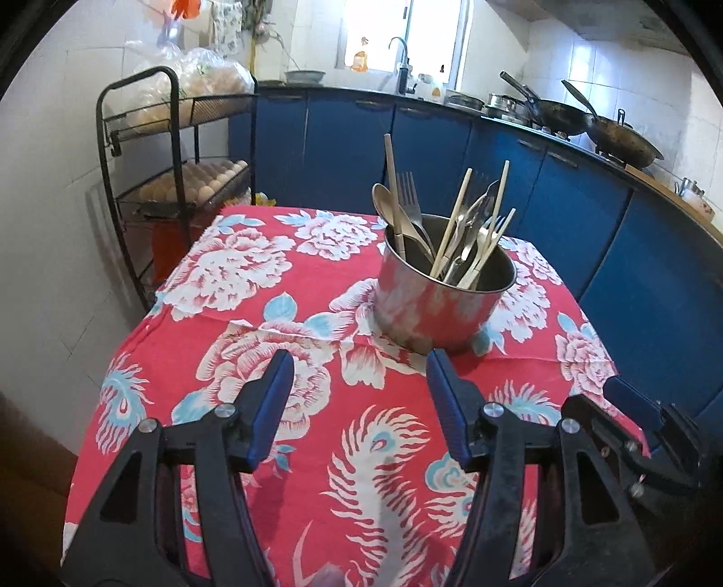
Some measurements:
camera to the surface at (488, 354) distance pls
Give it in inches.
That's 9.5 in.
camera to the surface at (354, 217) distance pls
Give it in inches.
That's 17.1 in.
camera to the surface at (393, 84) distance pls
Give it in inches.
That's 53.8 in.
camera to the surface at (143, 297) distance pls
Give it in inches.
That's 21.8 in.
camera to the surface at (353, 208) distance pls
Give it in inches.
That's 52.9 in.
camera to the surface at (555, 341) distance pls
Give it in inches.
That's 10.5 in.
